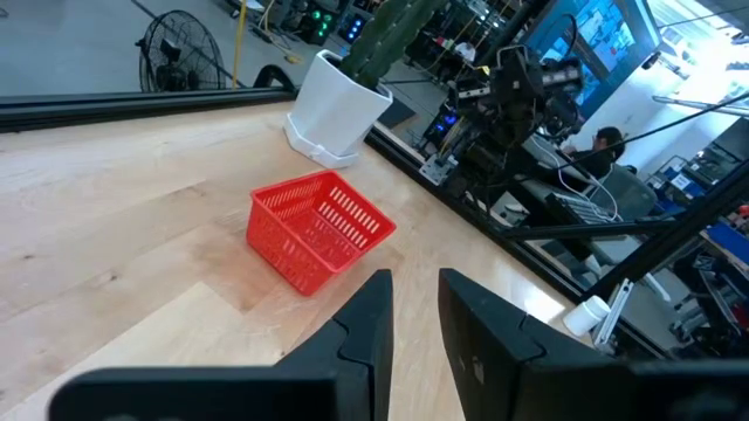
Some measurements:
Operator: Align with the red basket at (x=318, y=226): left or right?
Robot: Hmm, left.
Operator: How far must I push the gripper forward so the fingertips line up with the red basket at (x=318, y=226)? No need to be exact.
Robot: About 34 centimeters along the axis.
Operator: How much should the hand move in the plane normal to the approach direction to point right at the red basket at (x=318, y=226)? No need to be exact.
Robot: Go 8 centimeters left and 12 centimeters down.
